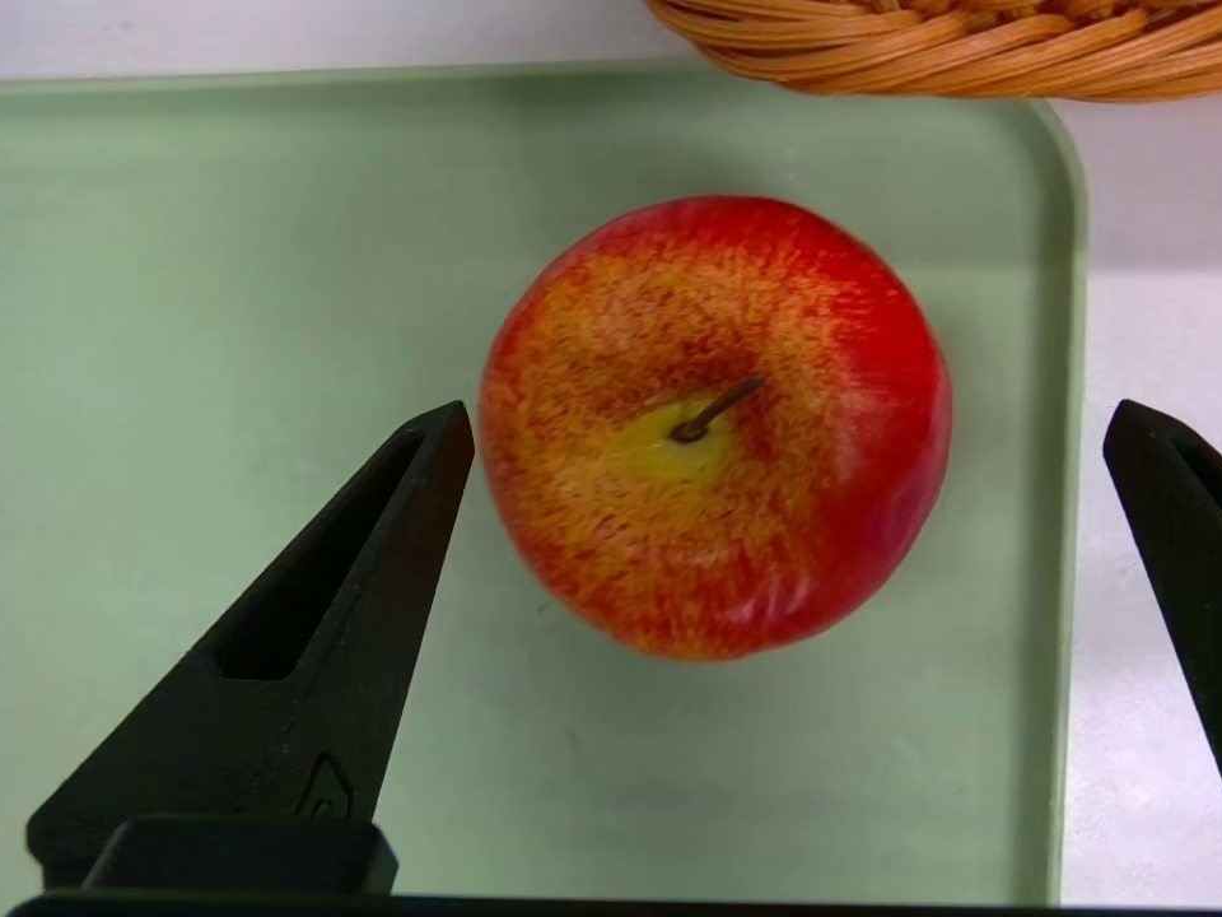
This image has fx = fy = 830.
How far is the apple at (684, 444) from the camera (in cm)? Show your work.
Real size ≈ 7.1 cm
Opposite edges: (517, 545), (916, 305)
Size in the image = √((916 − 517)² + (545 − 305)²) = 466 px
Depth = focal length × real size / size in the image = 830 × 7.1 / 466 = 12.6 cm
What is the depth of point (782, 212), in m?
0.123
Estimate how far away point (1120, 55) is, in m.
0.097
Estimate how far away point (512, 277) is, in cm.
19.3
